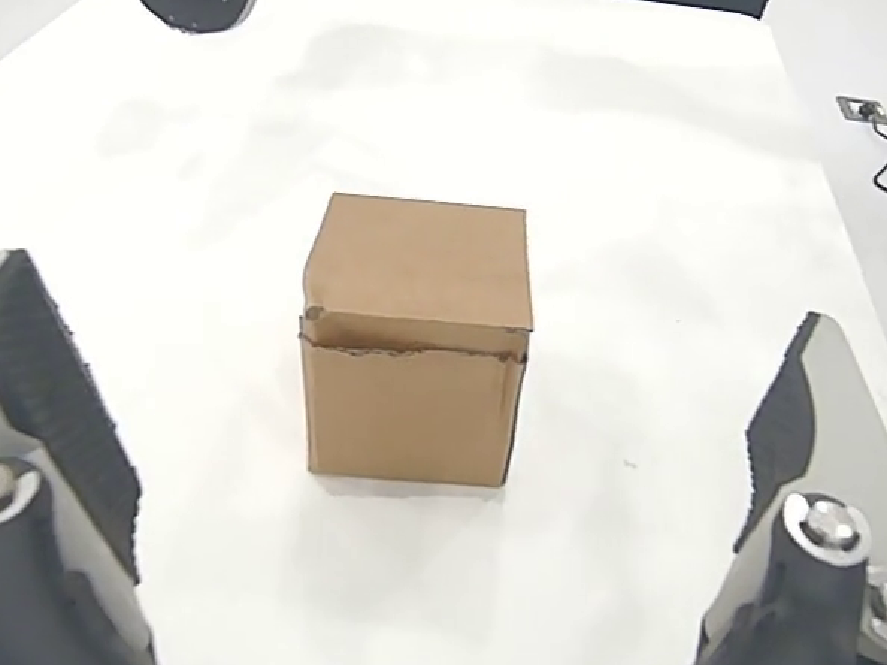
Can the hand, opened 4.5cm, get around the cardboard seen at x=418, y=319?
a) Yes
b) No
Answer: b
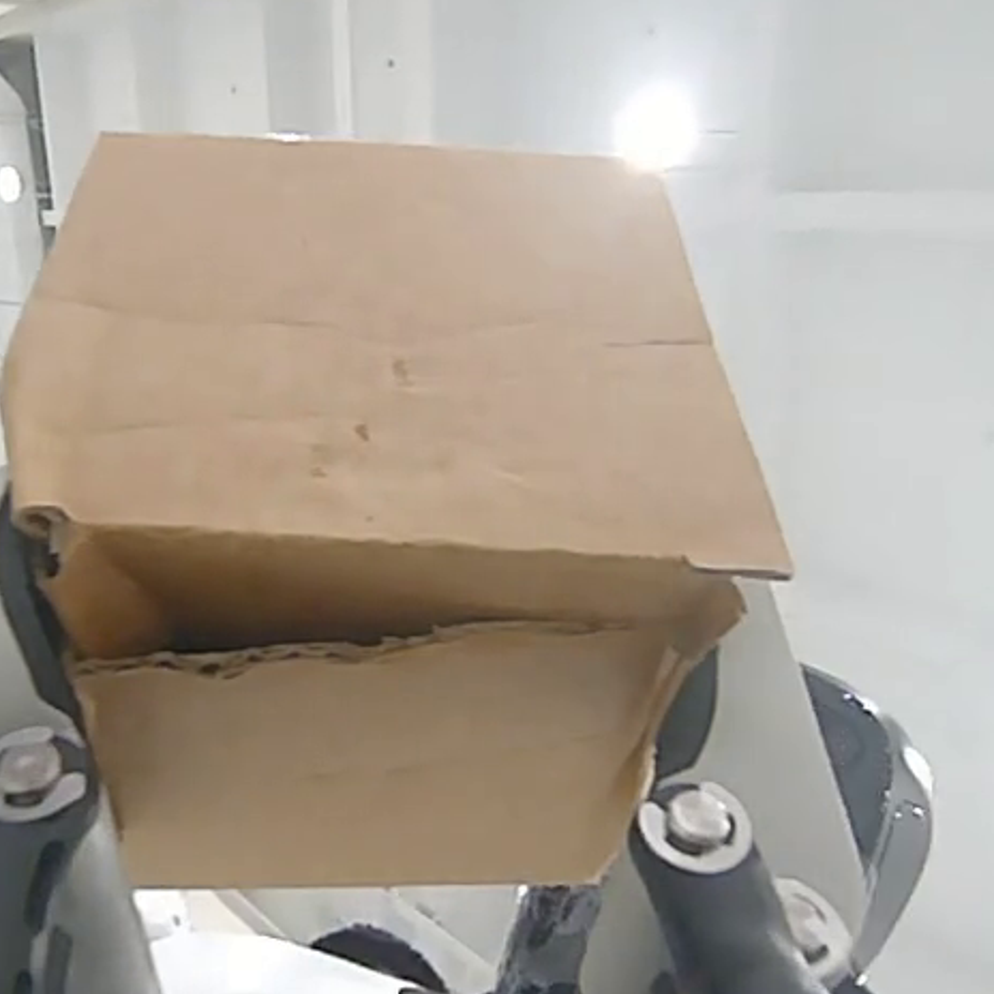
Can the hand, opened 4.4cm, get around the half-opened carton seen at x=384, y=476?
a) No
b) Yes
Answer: a
